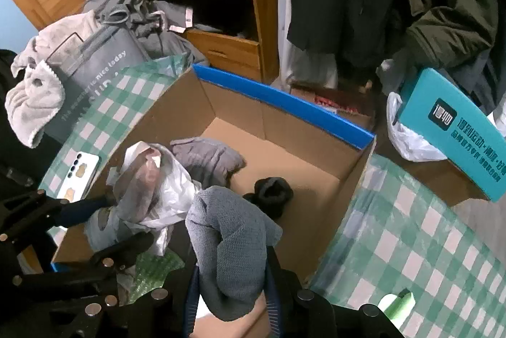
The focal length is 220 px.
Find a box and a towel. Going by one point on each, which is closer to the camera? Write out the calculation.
Box: pixel (286, 101), depth: about 20.0 cm
Towel: pixel (232, 248), depth: about 9.3 cm
Compare the depths: 9.3 < 20.0
Answer: towel
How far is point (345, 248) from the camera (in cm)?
23.3
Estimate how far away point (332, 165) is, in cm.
24.9
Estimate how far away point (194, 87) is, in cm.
26.3
